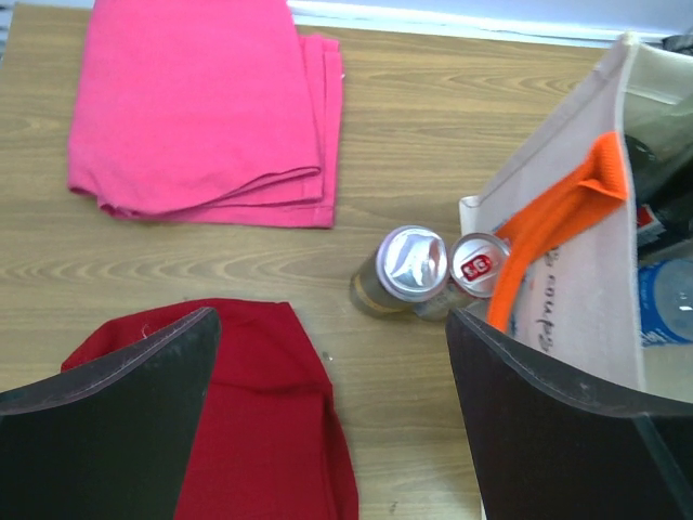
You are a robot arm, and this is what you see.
* **the small bottle located at 665,282 from gripper fingertips:** 274 mm
* **the orange strap located at 592,192 along-axis offset from the jaw tips:** 94 mm
* **the orange strap located at 592,192 left/right of gripper:** right
* **the small can located at 403,275 lateral displacement from the gripper axis:** right by 44 mm
* **the dark red cloth located at 271,459 lateral offset from the gripper axis:** left by 59 mm
* **forward reach from the gripper tips to the dark red cloth located at 271,459:** 21 mm
